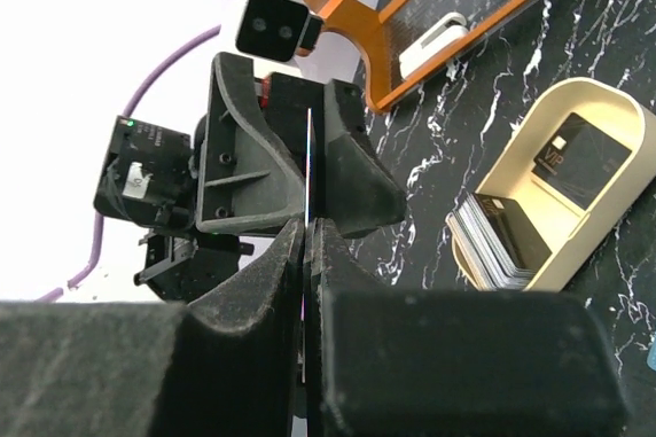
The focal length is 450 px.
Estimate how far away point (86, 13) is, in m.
0.625
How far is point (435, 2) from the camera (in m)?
0.637
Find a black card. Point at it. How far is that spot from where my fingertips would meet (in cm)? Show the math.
Where the fingertips would meet: pixel (307, 227), depth ≈ 14.9 cm
Black card: pixel (579, 160), depth ≈ 36.9 cm
Forward = object depth - fingertip depth = 36.9 - 14.9 = 22.0 cm
Right of the fingertips ≈ 21.2 cm
Down from the fingertips ≈ -3.0 cm
Distance = sqrt(forward^2 + right^2 + down^2) = sqrt(22.0^2 + 21.2^2 + (-3.0)^2) = 30.7 cm
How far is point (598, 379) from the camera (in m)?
0.030
